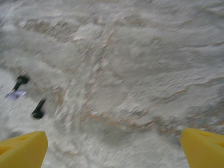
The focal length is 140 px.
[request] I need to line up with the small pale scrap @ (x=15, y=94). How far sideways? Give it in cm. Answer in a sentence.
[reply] Measured sideways from the fingers, the position of the small pale scrap @ (x=15, y=94) is 17.1 cm left.
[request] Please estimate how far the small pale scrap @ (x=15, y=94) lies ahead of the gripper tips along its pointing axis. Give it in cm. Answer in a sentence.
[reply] Counting only the direction the gripper points, the small pale scrap @ (x=15, y=94) is ahead of the jaw tips by 13.7 cm.
